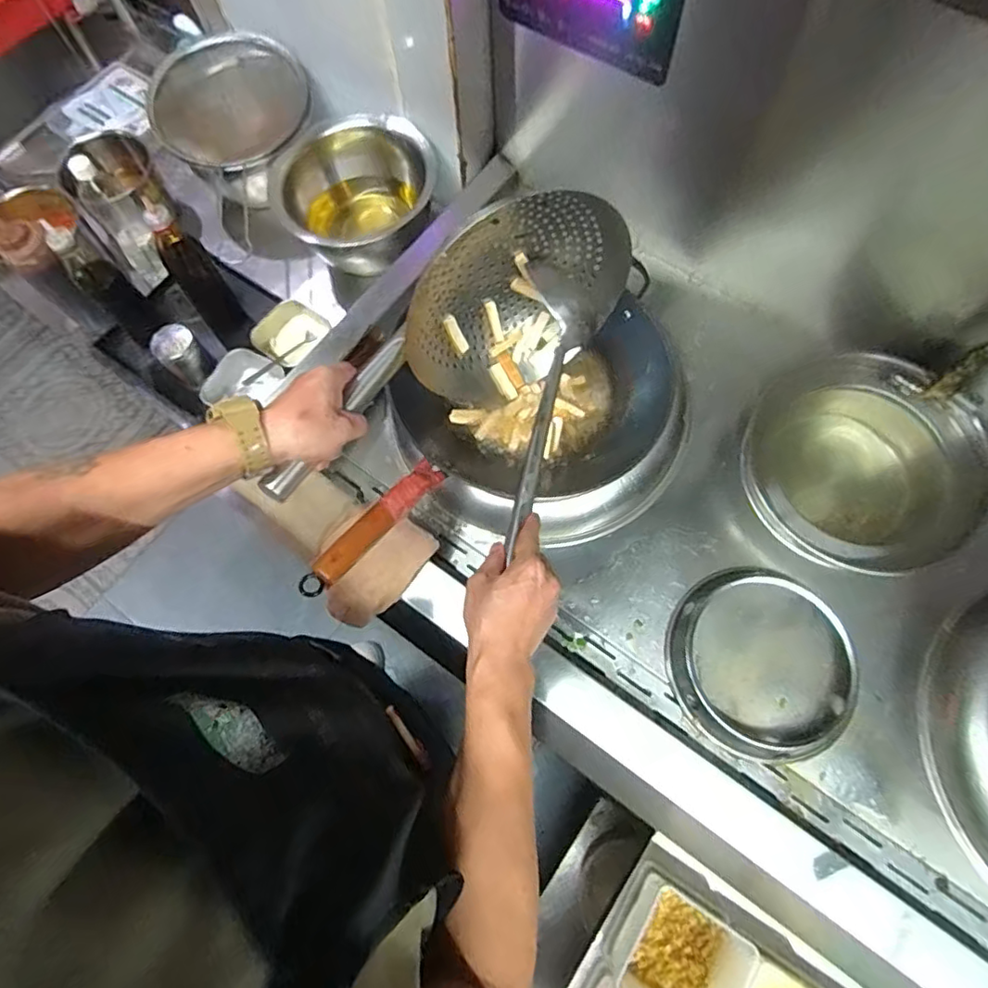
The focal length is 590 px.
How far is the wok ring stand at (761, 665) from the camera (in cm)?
76.0
